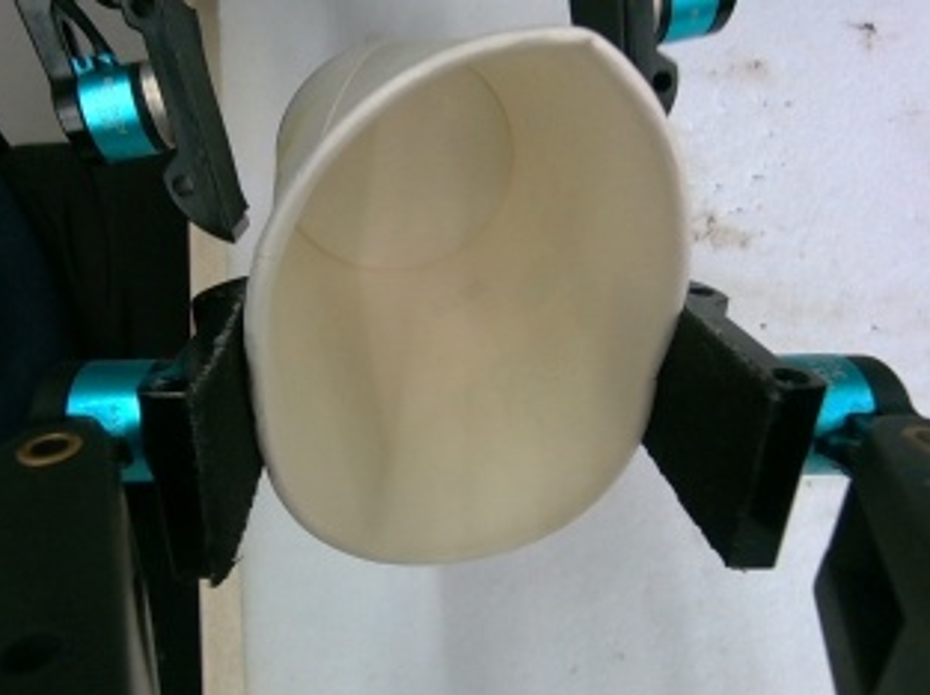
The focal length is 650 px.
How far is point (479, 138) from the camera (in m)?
0.127
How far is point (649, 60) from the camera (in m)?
0.122
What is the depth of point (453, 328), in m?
0.133
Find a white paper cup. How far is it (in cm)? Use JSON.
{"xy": [467, 286], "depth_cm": 13.8}
